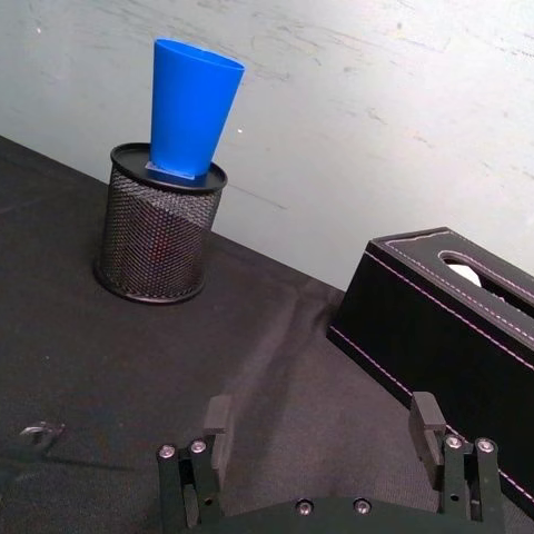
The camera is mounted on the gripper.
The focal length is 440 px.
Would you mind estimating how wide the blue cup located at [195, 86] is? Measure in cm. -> Maybe 5.1 centimeters.
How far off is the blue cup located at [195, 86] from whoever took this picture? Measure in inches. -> About 11.2 inches from the camera.
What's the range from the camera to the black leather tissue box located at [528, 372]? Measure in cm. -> Roughly 25.3 centimeters.
